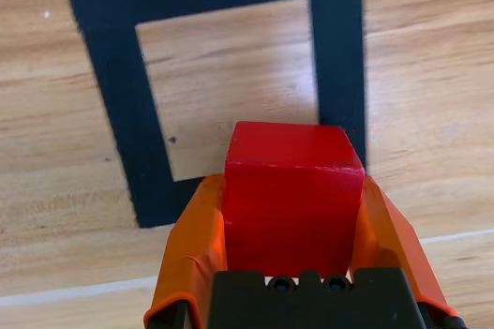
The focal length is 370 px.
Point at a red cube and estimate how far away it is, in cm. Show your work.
Position in the image: (294, 175)
Endpoints: (224, 197), (359, 204)
Span in the image = √((359 - 224)² + (204 - 197)²) = 135 px
True span ≈ 4.0 cm
Distance = focal length · true span / span in the image = 370 · 4.0 / 135 = 11.0 cm
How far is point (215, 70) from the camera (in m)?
0.139
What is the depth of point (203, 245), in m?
0.100
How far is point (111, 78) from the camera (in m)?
0.138
